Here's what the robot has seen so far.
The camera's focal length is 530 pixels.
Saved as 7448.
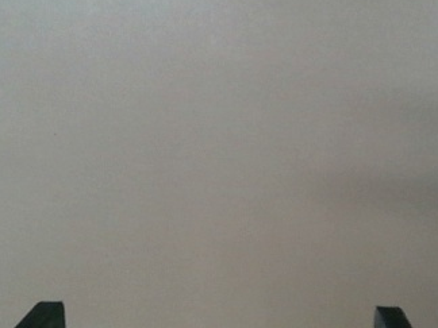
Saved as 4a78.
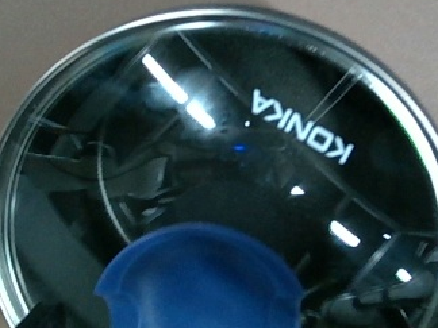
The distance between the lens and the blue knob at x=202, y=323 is 15cm.
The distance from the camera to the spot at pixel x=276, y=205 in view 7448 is 64cm.
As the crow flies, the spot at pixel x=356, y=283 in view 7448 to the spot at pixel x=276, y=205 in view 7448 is 14cm.
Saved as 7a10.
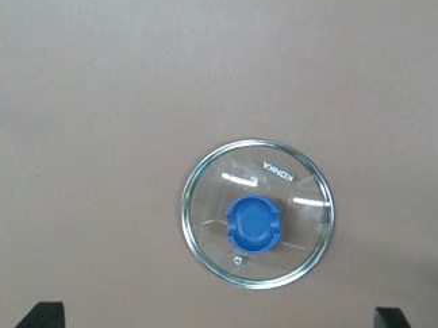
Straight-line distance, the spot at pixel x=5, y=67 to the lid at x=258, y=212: 34cm.
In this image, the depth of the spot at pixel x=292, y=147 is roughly 59cm.
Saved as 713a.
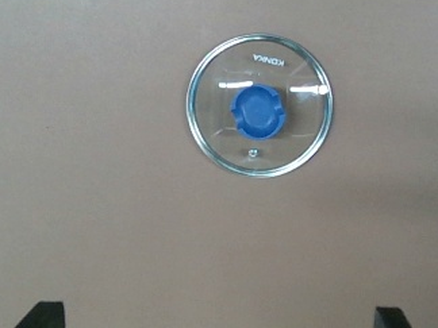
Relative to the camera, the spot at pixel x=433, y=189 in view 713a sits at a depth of 63cm.
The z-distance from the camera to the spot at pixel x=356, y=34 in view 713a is 59cm.
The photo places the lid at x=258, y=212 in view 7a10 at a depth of 55cm.
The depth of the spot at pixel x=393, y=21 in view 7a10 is 55cm.
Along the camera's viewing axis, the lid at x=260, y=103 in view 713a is 57cm out.
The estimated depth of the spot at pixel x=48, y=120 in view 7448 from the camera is 65cm.
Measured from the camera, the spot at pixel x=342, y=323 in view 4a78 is 18cm away.
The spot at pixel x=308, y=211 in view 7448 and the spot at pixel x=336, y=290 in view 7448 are 11cm apart.
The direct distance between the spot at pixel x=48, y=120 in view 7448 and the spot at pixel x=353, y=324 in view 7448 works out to 46cm.
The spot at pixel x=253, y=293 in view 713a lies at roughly 68cm from the camera.
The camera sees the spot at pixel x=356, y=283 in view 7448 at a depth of 65cm.
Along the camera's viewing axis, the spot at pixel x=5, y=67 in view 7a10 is 62cm out.
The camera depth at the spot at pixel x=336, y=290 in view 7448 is 66cm.
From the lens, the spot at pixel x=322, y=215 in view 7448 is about 64cm away.
